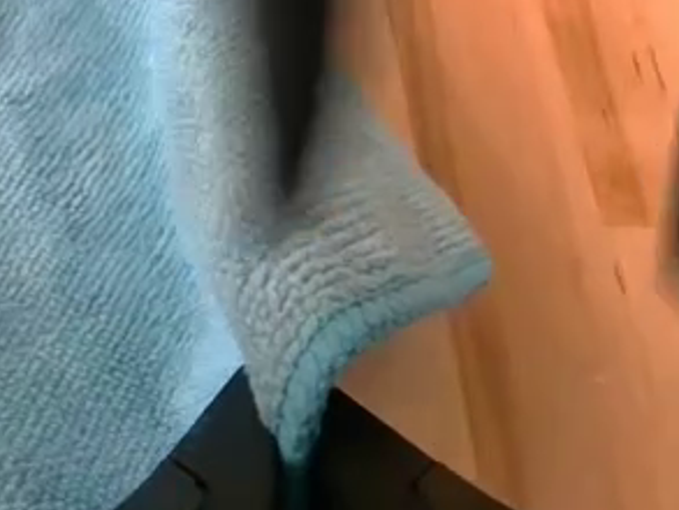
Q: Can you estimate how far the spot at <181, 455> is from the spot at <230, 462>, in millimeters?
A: Best guess: 5 mm.
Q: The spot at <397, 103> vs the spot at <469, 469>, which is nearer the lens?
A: Going with the spot at <469, 469>.
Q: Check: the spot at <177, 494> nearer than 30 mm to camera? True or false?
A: False
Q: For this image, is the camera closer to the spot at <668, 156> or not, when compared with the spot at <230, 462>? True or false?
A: False
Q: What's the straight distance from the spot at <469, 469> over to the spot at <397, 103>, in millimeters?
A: Somewhere around 86 mm.
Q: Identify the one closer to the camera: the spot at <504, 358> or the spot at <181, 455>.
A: Should be the spot at <181, 455>.
